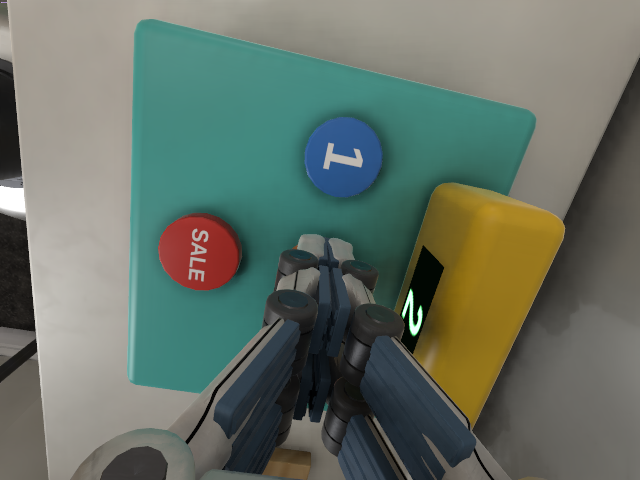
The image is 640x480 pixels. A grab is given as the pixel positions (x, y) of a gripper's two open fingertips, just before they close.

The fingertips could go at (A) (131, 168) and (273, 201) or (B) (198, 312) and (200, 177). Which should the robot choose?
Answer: B

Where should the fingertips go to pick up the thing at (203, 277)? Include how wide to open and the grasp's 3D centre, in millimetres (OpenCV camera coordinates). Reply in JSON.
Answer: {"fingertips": [[151, 209], [251, 285]], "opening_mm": 62, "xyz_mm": [-60, 5, 167]}

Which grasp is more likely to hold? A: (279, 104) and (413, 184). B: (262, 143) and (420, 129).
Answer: B

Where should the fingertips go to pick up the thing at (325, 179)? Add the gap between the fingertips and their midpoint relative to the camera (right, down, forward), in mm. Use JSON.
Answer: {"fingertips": [[301, 201], [386, 107]], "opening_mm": 58, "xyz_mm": [10, -39, 154]}

